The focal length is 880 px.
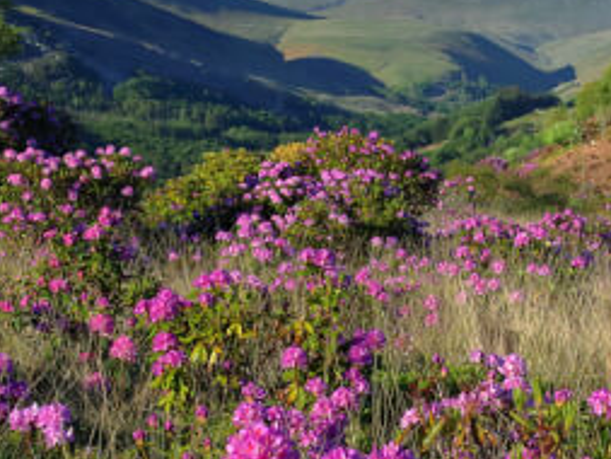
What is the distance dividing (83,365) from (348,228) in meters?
4.67

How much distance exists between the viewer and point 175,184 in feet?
33.4

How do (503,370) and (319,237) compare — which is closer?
(503,370)

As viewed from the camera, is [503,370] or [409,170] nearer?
[503,370]

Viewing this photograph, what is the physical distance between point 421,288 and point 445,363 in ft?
7.44

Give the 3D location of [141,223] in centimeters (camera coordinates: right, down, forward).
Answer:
(-169, -6, 905)

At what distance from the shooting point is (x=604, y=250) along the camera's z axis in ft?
27.8

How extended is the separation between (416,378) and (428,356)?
993mm

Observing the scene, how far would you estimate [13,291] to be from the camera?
5.46 metres

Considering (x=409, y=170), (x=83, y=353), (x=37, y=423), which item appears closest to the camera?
(x=37, y=423)

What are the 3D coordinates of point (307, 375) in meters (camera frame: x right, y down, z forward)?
(0.01, 0.64, 3.80)

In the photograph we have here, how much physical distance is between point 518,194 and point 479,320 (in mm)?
13635

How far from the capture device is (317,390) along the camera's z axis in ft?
10.1

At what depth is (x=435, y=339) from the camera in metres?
5.09

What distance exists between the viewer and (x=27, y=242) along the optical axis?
291 inches

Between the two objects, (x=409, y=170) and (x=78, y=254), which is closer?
(x=78, y=254)

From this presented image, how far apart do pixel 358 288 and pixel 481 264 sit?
6.96 ft

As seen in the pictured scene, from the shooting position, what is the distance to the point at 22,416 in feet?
11.5

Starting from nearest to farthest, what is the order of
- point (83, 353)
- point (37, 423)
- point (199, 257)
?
1. point (37, 423)
2. point (83, 353)
3. point (199, 257)

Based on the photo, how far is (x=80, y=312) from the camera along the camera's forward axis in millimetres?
5232

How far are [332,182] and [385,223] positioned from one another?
2.48ft

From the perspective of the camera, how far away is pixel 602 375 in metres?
4.47

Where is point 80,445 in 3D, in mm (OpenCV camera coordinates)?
(-975, 940, 3807)
